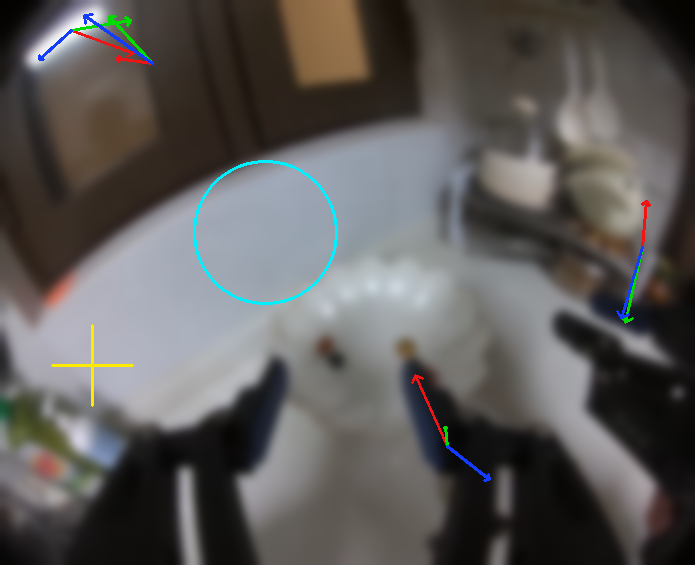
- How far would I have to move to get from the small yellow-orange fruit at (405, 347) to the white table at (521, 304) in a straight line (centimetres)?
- 23.7 cm
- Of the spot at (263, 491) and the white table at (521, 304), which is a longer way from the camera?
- The white table at (521, 304)
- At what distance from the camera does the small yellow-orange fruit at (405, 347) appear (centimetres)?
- 34.5 cm
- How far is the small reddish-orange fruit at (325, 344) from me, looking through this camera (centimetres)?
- 37.7 cm
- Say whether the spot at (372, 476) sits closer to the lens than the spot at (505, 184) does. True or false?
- True
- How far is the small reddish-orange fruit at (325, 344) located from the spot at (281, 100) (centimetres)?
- 36.4 cm
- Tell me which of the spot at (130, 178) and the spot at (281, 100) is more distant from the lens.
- The spot at (281, 100)
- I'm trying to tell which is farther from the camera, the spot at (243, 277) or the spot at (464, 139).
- The spot at (464, 139)
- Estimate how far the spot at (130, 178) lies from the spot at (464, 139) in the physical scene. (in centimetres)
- 62.5 cm
